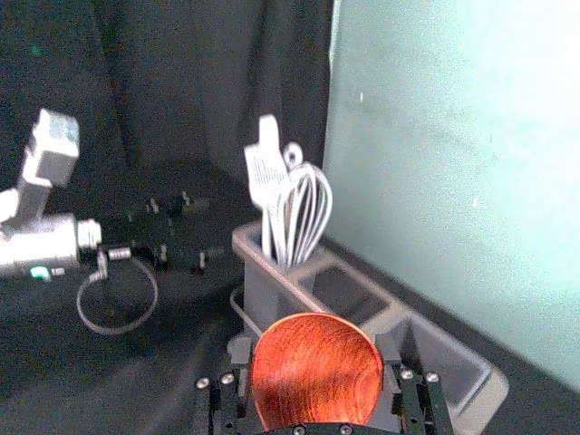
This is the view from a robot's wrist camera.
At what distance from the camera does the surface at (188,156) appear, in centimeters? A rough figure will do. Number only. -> 88
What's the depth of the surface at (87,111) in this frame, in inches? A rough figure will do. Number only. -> 27
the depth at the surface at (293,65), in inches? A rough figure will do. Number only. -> 33
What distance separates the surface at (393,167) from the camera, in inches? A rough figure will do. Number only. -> 33
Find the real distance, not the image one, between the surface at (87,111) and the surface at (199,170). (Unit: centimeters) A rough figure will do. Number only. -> 26
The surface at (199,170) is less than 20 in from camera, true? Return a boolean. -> false
